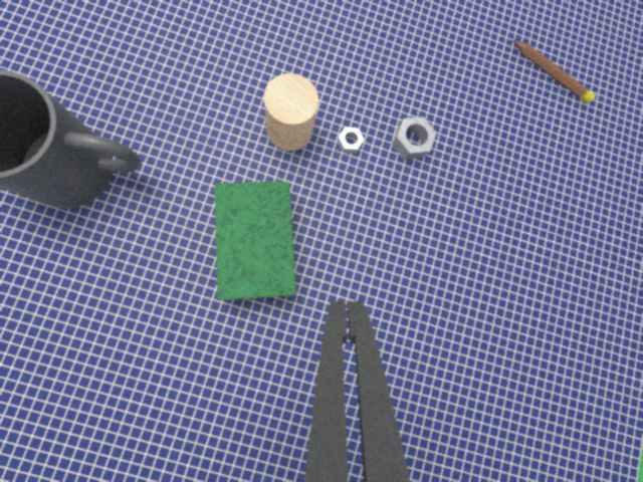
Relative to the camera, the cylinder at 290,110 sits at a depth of 0.273 m.
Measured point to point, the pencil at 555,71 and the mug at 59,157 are 0.433 m apart.
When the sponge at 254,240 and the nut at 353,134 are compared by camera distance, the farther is the nut.
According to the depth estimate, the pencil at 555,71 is 0.356 m from the camera.
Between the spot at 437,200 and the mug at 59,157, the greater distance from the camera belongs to the spot at 437,200.
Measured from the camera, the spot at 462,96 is 0.350 m away.
